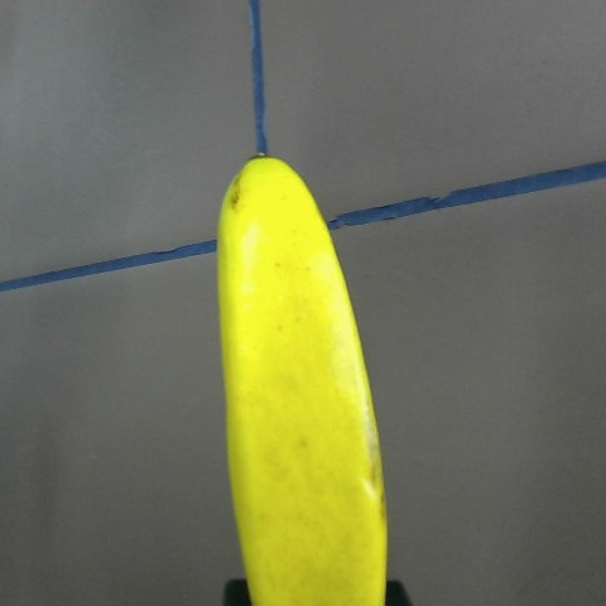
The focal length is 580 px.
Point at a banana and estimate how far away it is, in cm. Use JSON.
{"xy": [306, 476], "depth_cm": 12.7}
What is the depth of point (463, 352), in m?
0.361
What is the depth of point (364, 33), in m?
0.425
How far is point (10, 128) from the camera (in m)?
0.637
